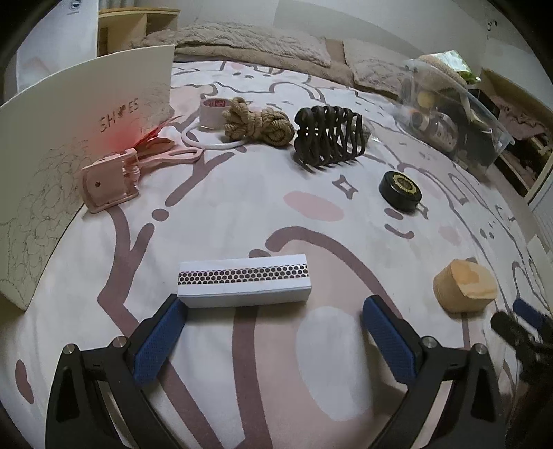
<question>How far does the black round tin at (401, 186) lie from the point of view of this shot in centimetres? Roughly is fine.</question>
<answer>That's 19 cm.</answer>
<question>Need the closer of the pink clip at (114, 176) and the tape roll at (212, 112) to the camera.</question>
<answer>The pink clip is closer.</answer>
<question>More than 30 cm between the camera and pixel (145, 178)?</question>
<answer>nope</answer>
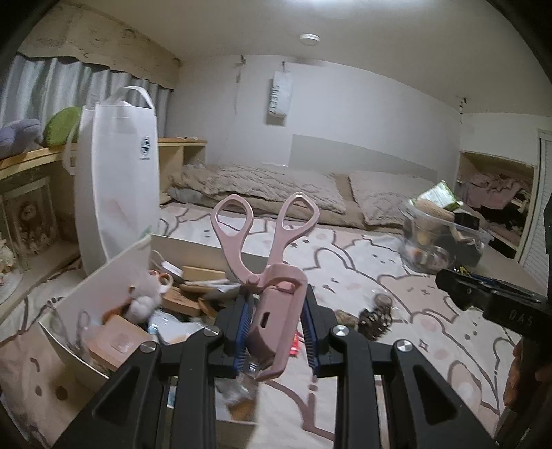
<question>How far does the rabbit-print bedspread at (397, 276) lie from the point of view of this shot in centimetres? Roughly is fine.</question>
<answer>That's 58 cm.</answer>
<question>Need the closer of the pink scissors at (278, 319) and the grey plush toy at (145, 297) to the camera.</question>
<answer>The pink scissors is closer.</answer>
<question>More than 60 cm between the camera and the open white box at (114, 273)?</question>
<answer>nope</answer>
